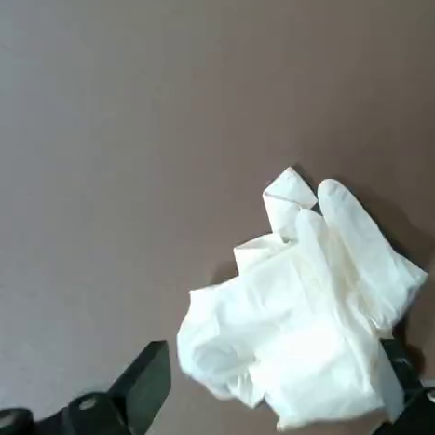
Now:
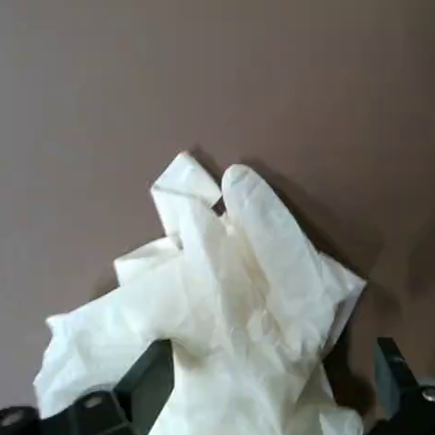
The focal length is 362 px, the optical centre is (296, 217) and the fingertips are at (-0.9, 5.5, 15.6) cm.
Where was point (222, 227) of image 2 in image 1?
[327, 228]
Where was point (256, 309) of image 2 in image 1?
[353, 290]
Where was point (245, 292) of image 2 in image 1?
[344, 276]
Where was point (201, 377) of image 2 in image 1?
[311, 340]
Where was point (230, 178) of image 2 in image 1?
[326, 189]
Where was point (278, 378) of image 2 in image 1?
[369, 341]
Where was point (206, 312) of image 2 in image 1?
[313, 291]
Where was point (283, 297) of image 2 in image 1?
[369, 282]
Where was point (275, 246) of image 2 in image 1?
[362, 244]
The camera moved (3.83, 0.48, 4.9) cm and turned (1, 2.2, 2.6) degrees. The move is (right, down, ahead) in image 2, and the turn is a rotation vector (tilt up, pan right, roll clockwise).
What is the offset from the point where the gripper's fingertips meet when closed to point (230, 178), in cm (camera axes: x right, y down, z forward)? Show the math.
Match in image 1: (326, 189)
Lens distortion: small
Corrected for the turn = (326, 189) rotated by (-1, -2.2, -2.6) degrees = (311, 194)
Disparity in x = 311 − 230 = 81 px
Pixels from centre = 311 − 296 = 15 px
Depth = (focal length × move right − pixels from centre × move ahead) ÷ disparity = (362 × 3.83 − 15 × 4.9) ÷ 81 = (1386.46 − 73.5) ÷ 81 = 1312.96 ÷ 81 = 16.2 cm
Right of the camera = (x − centre x) × depth ÷ focal length = (230 − 296) × 16.2 ÷ 362 = -3.0 cm
Down from the camera = (y − centre y) × depth ÷ focal length = (178 − 217) × 16.2 ÷ 362 = -1.7 cm
From the fingertips = (right, down, depth) − fingertips = (-3.0, -1.7, 16.2) − (-0.9, 5.5, 15.6) = (-2.1, -7.2, 0.6) cm
Between the fingers? no
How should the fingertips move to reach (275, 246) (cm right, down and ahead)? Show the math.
Match in image 1: (362, 244)
Lens distortion: small
Corrected for the turn = (362, 244) rotated by (-1, -2.2, -2.6) degrees = (349, 247)
Disparity in x = 349 − 275 = 74 px
Pixels from centre = 349 − 296 = 53 px
Depth = (focal length × move right − pixels from centre × move ahead) ÷ disparity = (362 × 3.83 − 53 × 4.9) ÷ 74 = (1386.46 − 259.7) ÷ 74 = 1126.76 ÷ 74 = 15.2 cm
Right of the camera = (x − centre x) × depth ÷ focal length = (275 − 296) × 15.2 ÷ 362 = -0.9 cm
Down from the camera = (y − centre y) × depth ÷ focal length = (246 − 217) × 15.2 ÷ 362 = 1.2 cm
From the fingertips = (right, down, depth) − fingertips = (-0.9, 1.2, 15.2) − (-0.9, 5.5, 15.6) = (0.0, -4.3, -0.4) cm
Between the fingers? no
